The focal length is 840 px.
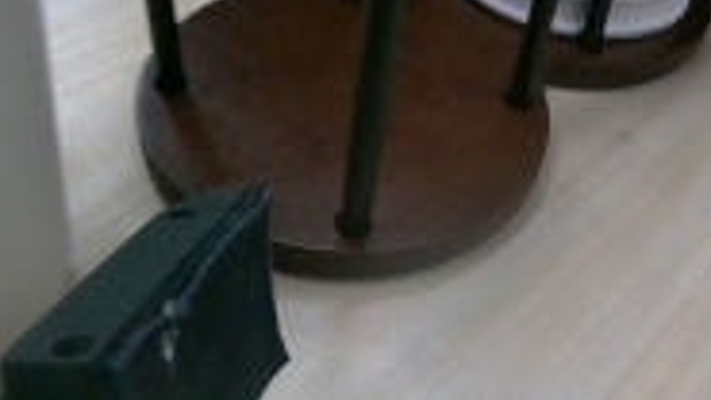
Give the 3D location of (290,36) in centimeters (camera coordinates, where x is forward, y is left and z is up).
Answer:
(24.1, 1.7, 4.6)

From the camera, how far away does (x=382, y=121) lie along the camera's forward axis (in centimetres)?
16.6

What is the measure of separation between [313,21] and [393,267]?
0.086 meters

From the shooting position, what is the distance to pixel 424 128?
0.219 metres

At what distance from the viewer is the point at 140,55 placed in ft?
0.811

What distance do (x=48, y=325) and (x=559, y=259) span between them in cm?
15.3

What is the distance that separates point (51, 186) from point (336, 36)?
0.332ft

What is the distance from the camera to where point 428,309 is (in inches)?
7.73

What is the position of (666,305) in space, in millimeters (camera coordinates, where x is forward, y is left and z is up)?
(200, -78, -27)

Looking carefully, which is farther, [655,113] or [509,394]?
[655,113]

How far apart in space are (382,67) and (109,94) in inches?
4.21

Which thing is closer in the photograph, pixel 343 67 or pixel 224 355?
pixel 224 355

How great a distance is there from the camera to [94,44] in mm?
249

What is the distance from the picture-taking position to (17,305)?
0.554 feet

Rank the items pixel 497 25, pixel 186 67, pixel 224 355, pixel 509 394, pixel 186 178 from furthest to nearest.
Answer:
pixel 497 25 → pixel 186 67 → pixel 186 178 → pixel 509 394 → pixel 224 355

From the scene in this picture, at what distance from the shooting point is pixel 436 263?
20.2 cm

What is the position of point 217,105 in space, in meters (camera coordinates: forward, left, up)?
(0.220, 0.034, 0.024)

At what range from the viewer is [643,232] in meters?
0.215

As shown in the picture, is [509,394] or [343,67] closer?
[509,394]

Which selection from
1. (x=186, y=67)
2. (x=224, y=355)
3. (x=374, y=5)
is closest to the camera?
(x=224, y=355)

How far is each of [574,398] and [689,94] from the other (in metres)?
0.121

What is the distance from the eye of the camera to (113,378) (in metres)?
0.069

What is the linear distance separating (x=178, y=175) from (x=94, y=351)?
0.137m
